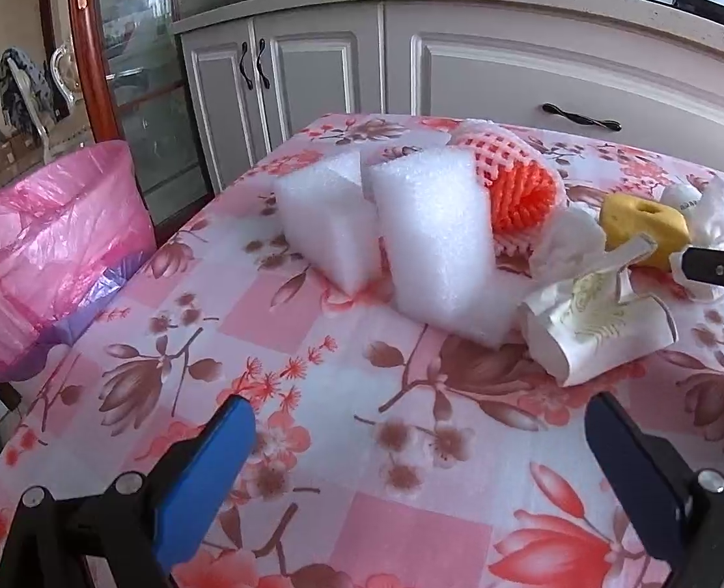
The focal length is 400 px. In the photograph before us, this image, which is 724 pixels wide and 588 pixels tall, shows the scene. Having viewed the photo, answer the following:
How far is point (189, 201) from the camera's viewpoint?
146.8cm

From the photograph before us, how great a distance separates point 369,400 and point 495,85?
1.925 feet

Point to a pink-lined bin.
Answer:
(38,255)

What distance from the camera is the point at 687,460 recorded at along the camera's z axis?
0.128 meters

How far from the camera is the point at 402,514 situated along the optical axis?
14.1 cm

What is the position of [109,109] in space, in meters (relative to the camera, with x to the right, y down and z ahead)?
(-0.829, -0.564, 0.991)

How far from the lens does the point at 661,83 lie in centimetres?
39.3

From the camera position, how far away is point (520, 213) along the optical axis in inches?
9.08

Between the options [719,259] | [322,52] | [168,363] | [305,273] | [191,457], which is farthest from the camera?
[322,52]

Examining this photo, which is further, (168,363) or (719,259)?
(168,363)

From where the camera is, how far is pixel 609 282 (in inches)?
6.47

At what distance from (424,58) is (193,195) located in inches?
45.61

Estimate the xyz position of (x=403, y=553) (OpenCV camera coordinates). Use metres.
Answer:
(0.012, 0.098, 0.129)

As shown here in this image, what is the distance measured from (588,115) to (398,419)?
56.8 cm

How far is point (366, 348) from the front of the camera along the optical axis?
20.7 cm

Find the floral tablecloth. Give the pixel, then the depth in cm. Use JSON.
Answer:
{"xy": [422, 509], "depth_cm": 14.1}

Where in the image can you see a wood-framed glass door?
(162, 21)

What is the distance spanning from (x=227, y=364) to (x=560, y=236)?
0.198 meters

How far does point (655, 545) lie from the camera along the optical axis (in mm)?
55

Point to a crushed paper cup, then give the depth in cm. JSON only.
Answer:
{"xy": [598, 327], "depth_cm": 15.5}

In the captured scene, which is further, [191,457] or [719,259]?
[719,259]
